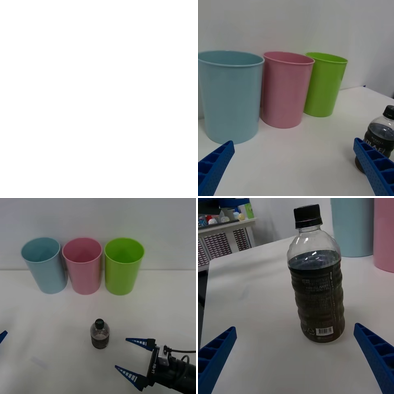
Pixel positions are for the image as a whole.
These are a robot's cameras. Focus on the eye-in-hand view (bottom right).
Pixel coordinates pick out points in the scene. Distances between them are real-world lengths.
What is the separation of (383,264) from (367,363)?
279 mm

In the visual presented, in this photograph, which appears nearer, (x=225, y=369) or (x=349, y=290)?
(x=225, y=369)

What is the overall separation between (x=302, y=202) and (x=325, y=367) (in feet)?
3.202

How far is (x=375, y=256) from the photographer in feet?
1.352

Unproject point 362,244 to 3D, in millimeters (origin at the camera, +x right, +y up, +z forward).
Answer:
(198, 153, 472)

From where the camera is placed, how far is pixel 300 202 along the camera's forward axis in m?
0.947

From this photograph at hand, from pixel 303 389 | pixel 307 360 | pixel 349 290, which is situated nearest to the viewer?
pixel 303 389

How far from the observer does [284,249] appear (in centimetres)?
74.0

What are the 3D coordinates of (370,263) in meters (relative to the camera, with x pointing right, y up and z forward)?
(0.209, 0.091, 0.445)

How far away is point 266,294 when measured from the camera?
1.302 ft

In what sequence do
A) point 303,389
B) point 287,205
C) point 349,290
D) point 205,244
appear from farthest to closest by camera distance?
point 205,244 > point 287,205 > point 349,290 > point 303,389

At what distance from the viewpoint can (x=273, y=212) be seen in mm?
1421

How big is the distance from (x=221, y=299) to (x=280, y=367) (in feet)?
0.909

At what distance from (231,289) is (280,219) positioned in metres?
1.083

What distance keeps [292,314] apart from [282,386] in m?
0.133

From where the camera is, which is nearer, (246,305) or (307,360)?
(307,360)

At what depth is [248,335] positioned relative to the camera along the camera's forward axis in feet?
0.923

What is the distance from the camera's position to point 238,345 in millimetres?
265

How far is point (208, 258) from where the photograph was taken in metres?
3.196

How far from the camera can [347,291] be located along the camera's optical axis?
1.135 ft

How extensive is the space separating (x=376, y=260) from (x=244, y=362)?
385 millimetres

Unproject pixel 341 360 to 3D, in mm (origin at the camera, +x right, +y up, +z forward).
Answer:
(59, -83, 211)

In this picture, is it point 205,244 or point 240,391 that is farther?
point 205,244
